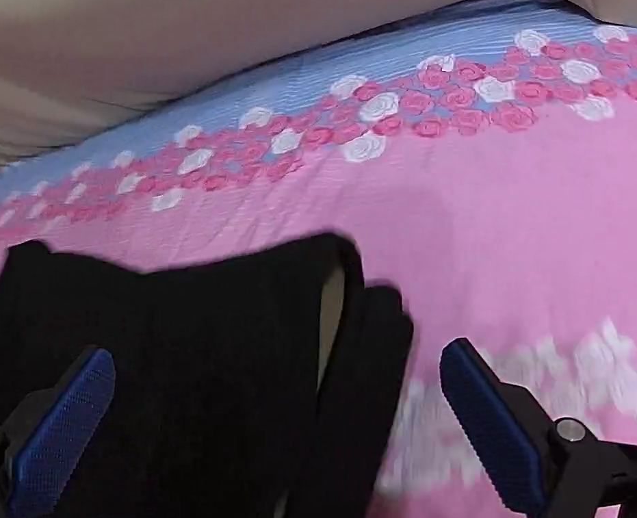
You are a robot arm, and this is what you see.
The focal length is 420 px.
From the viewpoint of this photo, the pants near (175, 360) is 21.8 centimeters away.
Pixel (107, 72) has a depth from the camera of 42.3 centimeters.
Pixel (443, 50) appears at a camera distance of 35.4 centimeters.
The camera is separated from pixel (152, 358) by 22.3 centimeters.
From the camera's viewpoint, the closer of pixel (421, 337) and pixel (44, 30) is pixel (421, 337).
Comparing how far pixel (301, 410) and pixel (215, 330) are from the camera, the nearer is pixel (301, 410).
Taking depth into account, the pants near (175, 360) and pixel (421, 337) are 13.1 centimeters apart.
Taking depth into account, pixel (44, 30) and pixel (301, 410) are 45.4 centimeters apart.
